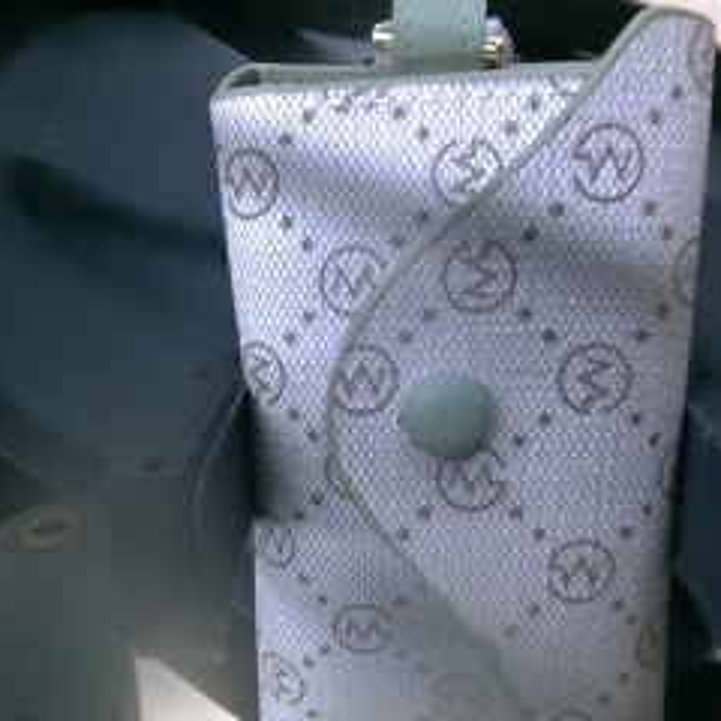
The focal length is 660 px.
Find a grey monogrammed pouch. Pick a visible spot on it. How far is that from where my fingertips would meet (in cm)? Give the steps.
Where the fingertips would meet: at (438, 398), depth ≈ 11.2 cm
Grey monogrammed pouch: at (473, 374), depth ≈ 7.6 cm
Ahead = object depth − fingertip depth = 7.6 − 11.2 = -3.6 cm
Right of the fingertips ≈ 0.1 cm
Down from the fingertips ≈ -0.5 cm
Straight-line distance = √(ahead² + right² + down²) = √((-3.6)² + 0.1² + (-0.5)²) = 3.6 cm
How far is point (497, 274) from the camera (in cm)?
7.3
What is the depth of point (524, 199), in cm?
7.0
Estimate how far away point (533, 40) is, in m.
0.133
